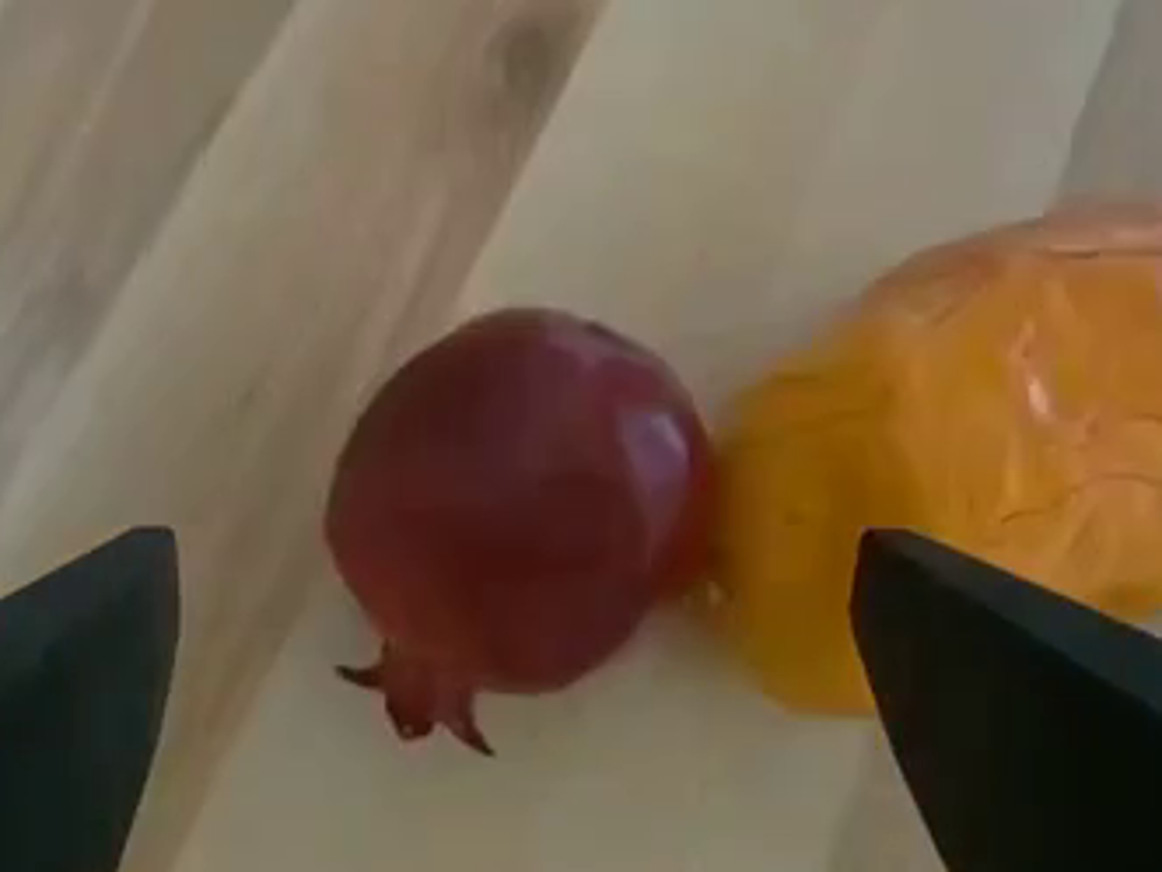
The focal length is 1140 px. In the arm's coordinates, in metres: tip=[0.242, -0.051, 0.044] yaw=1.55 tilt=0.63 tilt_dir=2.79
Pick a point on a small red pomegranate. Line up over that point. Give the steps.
Small red pomegranate: at (516, 513)
Going straight down, the gripper lands at: (490, 593)
Offset right in the image ≈ 0.003 m
Offset up in the image ≈ 0.008 m
Image right, in the arm's axes = (cos(yaw), sin(yaw)) = (cos(1.55), sin(1.55)) = (0.021, 1.000)
Image up, in the arm's axes = (-sin(yaw), cos(yaw)) = (-1.000, 0.021)
Move = offset right × image right + offset up × image up = 0.003 × (0.021, 1.000) + 0.008 × (-1.000, 0.021) = (-0.008, 0.003) m
Goal = tip + move = (0.242, -0.051) + (-0.008, 0.003) = (0.234, -0.048) m
Length of the move = √((-0.008)² + 0.003²) = 0.009 m
Already lined up (within 0.02 m)? 0.009 < 0.02, so yes
